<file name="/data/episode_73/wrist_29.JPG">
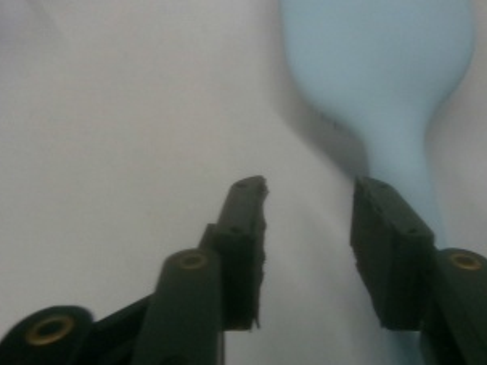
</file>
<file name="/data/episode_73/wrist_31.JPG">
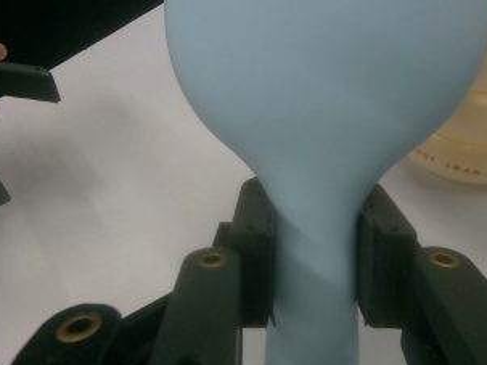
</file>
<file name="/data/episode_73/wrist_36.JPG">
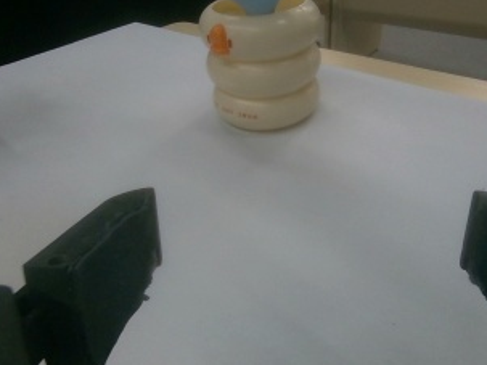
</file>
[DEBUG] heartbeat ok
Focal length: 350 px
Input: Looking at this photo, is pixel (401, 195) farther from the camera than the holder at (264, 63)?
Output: nope
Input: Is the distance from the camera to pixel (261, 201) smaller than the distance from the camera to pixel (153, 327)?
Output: nope
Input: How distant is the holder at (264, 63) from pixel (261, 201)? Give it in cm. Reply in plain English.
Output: Roughly 11 cm in a straight line.
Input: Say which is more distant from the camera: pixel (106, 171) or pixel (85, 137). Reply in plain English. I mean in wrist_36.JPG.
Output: Pixel (85, 137).
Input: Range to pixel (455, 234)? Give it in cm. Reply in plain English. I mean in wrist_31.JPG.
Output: Maybe 18 cm.
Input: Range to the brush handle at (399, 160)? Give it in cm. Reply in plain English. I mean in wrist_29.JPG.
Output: About 11 cm from the camera.
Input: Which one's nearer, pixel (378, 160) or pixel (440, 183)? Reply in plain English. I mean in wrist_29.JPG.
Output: Pixel (378, 160).
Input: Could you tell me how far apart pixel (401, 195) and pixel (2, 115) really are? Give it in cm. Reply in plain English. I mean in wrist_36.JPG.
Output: 43 cm or so.
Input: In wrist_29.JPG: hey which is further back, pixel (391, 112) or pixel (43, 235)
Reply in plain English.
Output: Pixel (43, 235) is further away.
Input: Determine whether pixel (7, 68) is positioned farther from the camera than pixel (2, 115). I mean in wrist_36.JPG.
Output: yep
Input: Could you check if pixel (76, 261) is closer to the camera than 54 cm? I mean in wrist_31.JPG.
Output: yep
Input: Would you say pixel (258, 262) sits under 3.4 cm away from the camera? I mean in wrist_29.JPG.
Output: nope
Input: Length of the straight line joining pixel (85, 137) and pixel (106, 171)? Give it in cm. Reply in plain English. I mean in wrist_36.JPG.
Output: The distance is about 7 cm.
